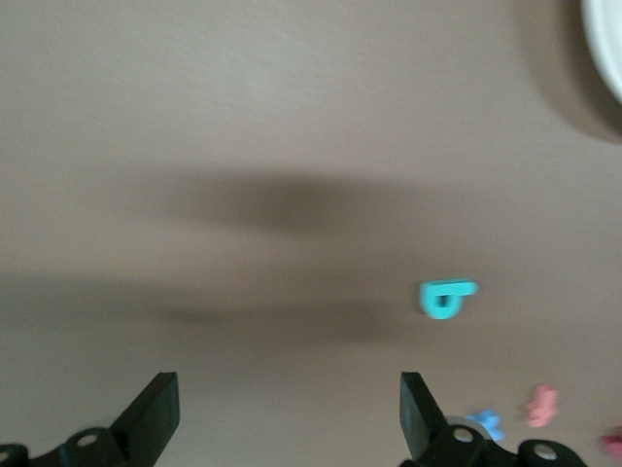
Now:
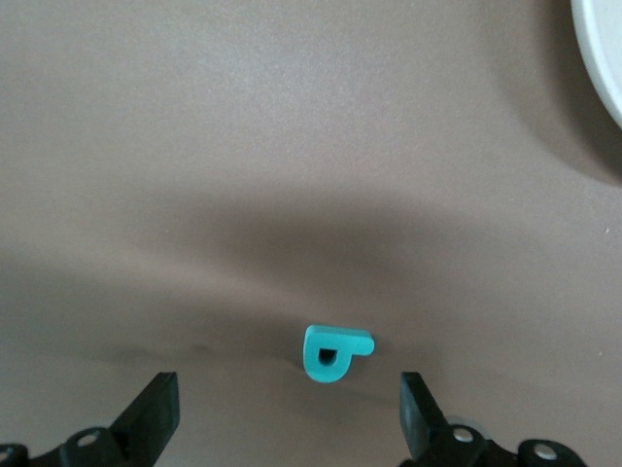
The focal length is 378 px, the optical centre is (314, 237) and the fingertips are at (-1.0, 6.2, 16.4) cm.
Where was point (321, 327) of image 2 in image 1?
[434, 281]
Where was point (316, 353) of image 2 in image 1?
[434, 300]
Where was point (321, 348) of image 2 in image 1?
[437, 295]
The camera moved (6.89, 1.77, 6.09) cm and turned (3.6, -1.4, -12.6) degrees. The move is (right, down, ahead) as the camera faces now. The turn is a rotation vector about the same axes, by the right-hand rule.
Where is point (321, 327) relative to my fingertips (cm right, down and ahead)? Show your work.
Match in image 1: (434, 281)
Lens distortion: small
With the camera's turn undone = (434, 281) rotated by (-3.6, 1.4, 12.6) degrees = (430, 332)
Shift in x = 430 - 321 = 109 px
Pixels from centre = 430 - 314 = 116 px
Depth = (focal length * move right - pixels from centre * move ahead) / shift = (378 * 6.89 - 116 * 6.09) / 109 = (2604.42 - 706.44) / 109 = 1897.98 / 109 = 17.4 cm
Right of the camera = (x - centre x) * depth / focal length = (321 - 314) * 17.4 / 378 = 0.3 cm
Down from the camera = (y - centre y) * depth / focal length = (327 - 237) * 17.4 / 378 = 4.1 cm
Offset = (right, down, depth) - fingertips = (0.3, 4.1, 17.4) - (-1.0, 6.2, 16.4) = (1.3, -2.1, 1.0) cm
Between the fingers? no
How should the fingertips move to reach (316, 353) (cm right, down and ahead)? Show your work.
Match in image 1: (434, 300)
Lens distortion: small
With the camera's turn undone = (434, 300) rotated by (-3.6, 1.4, 12.6) degrees = (426, 352)
Shift in x = 426 - 316 = 110 px
Pixels from centre = 426 - 314 = 112 px
Depth = (focal length * move right - pixels from centre * move ahead) / shift = (378 * 6.89 - 112 * 6.09) / 110 = (2604.42 - 682.08) / 110 = 1922.34 / 110 = 17.5 cm
Right of the camera = (x - centre x) * depth / focal length = (316 - 314) * 17.5 / 378 = 0.1 cm
Down from the camera = (y - centre y) * depth / focal length = (353 - 237) * 17.5 / 378 = 5.4 cm
Offset = (right, down, depth) - fingertips = (0.1, 5.4, 17.5) - (-1.0, 6.2, 16.4) = (1.1, -0.8, 1.1) cm
Between the fingers? maybe
